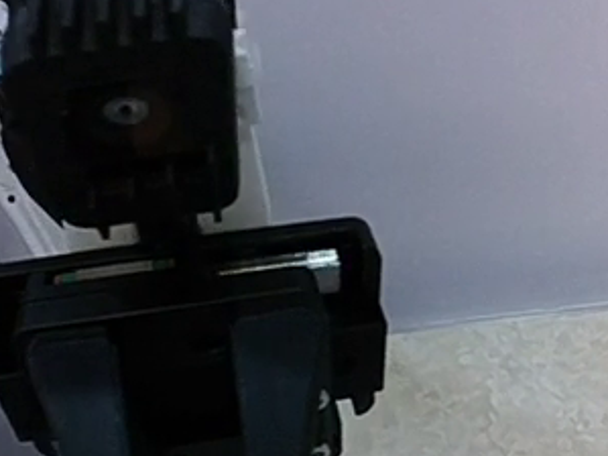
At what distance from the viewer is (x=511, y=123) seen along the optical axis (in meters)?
0.603

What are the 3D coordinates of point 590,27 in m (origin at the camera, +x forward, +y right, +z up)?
(0.547, 0.243, 0.177)

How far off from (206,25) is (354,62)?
50.1 cm

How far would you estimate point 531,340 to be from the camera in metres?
0.643

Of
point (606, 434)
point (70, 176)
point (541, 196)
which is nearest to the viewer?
point (70, 176)

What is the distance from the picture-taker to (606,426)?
0.543m

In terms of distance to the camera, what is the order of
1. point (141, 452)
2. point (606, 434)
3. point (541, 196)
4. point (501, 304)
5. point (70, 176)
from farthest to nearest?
point (501, 304) → point (541, 196) → point (606, 434) → point (141, 452) → point (70, 176)

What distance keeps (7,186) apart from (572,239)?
20.80 inches

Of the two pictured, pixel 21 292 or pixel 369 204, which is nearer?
pixel 21 292

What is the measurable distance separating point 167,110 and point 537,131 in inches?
21.90

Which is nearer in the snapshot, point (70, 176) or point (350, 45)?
point (70, 176)

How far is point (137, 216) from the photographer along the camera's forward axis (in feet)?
0.417

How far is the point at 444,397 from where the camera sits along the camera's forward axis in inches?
23.86

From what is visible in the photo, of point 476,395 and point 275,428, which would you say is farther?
point 476,395

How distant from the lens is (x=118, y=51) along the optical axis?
0.309 ft

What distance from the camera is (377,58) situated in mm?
576

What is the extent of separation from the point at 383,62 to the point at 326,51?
0.049 metres

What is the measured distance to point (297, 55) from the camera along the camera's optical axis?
1.898 ft

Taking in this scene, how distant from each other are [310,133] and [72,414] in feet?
1.654

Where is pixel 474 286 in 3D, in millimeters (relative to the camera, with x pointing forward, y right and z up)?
(708, 178, -60)

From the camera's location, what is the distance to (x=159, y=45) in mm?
95

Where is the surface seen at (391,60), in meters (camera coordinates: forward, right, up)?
(0.577, 0.073, 0.143)
